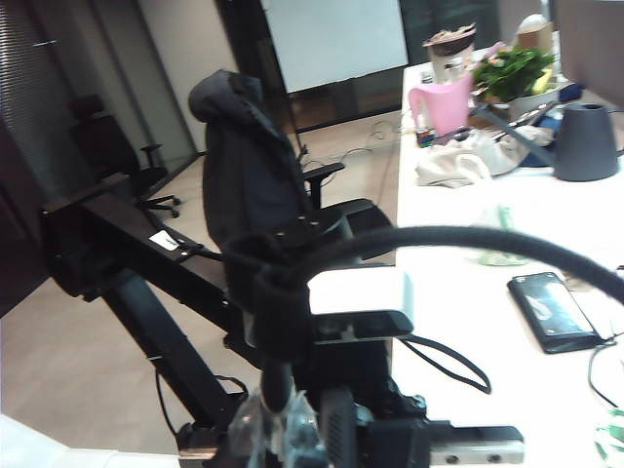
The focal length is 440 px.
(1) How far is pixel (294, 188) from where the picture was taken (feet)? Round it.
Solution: 5 ft.
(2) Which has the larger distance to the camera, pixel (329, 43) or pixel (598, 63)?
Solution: Pixel (329, 43).
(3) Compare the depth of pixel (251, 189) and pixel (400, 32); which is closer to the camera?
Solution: Pixel (251, 189).
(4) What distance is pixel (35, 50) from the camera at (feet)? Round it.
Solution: 12 ft.
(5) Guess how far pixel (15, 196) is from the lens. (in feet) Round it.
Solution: 11 ft.
